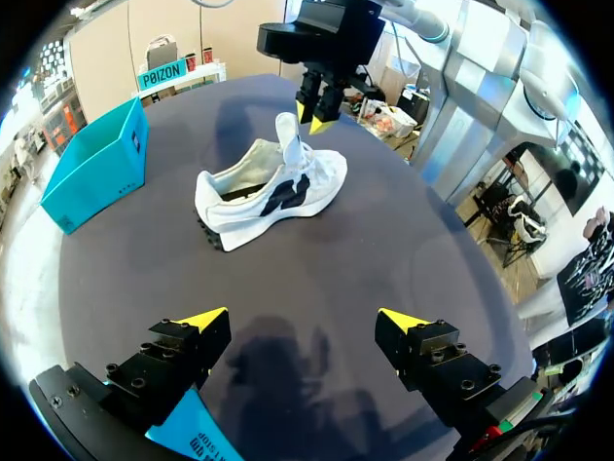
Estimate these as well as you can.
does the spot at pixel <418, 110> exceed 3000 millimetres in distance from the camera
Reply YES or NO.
NO
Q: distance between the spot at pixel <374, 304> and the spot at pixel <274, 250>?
approximately 17.7 centimetres
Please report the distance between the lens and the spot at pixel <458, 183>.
approximately 65.9 centimetres
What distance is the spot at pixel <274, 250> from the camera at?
approximately 32.1 centimetres
